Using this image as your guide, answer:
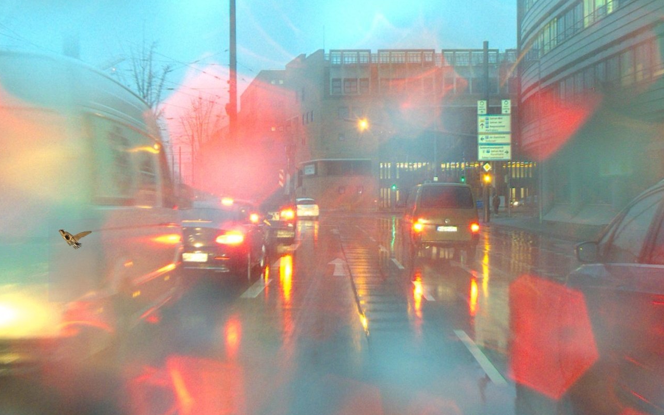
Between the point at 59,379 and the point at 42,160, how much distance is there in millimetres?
1472

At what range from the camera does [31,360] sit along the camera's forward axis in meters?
5.96

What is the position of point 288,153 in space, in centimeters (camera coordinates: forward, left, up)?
(3189, 162, 195)

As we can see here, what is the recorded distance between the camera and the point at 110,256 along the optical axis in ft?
21.1

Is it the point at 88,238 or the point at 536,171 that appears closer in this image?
the point at 88,238

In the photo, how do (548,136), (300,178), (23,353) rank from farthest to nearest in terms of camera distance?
(548,136) > (300,178) > (23,353)

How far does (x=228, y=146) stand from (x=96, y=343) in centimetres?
2356

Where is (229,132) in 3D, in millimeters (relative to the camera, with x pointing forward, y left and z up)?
(29438, 3551, 2488)

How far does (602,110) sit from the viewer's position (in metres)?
31.0

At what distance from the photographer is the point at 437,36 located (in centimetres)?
5554

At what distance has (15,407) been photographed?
5912mm

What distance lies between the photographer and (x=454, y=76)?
2192 inches

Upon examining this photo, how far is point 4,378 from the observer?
5.93 m

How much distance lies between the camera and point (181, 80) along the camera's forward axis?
37.4 m

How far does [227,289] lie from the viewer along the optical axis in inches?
556

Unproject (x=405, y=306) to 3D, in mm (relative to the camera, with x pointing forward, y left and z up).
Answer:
(21364, -1880, -2395)

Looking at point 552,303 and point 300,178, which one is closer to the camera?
point 300,178

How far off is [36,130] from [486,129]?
5139cm

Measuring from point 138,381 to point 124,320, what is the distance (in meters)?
0.99

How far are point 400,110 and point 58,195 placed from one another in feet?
167

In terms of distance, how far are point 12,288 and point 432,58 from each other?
51.6 metres

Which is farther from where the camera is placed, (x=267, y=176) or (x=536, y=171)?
(x=536, y=171)

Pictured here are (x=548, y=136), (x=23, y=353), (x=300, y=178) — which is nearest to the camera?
(x=23, y=353)
